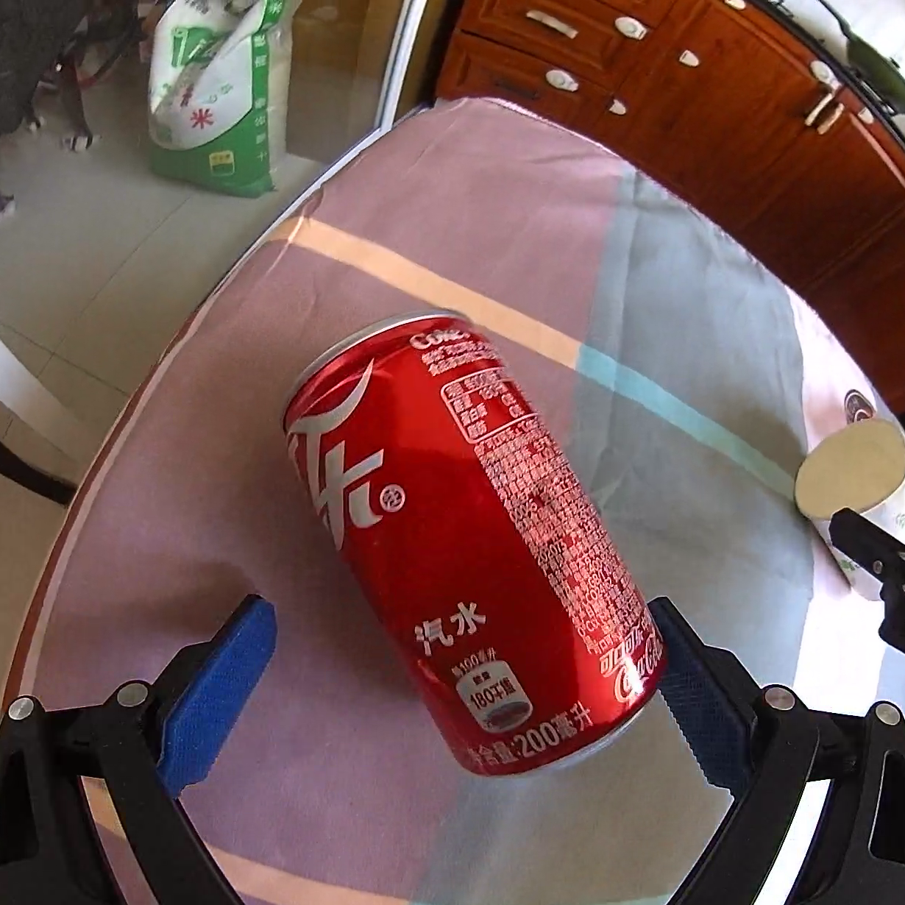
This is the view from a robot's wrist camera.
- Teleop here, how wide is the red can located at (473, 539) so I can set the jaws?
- 5.1 centimetres
